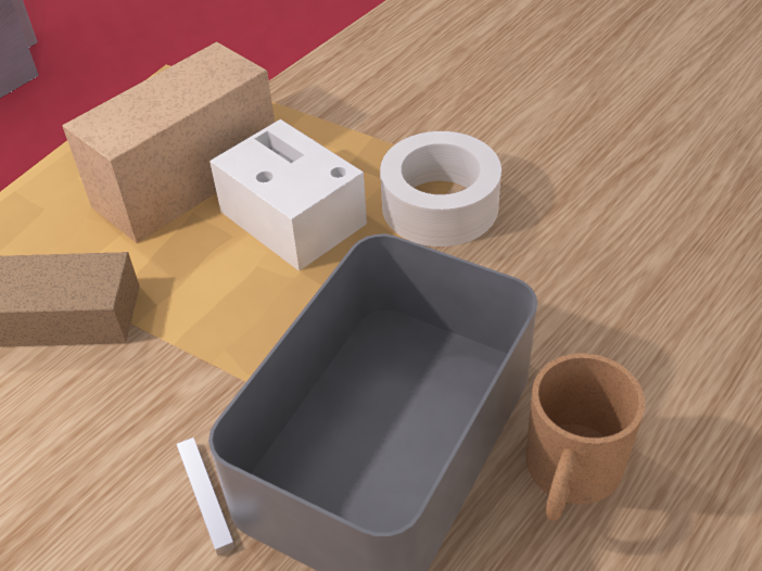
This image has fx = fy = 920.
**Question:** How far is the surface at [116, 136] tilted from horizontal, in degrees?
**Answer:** Approx. 0 degrees.

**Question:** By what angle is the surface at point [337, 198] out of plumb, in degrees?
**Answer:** Approx. 1 degree.

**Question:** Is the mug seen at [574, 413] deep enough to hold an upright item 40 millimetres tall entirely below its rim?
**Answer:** Yes.

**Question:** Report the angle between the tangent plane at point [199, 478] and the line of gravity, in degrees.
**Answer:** Approx. 90 degrees.

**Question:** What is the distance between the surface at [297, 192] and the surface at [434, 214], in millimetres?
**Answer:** Approx. 127 millimetres.

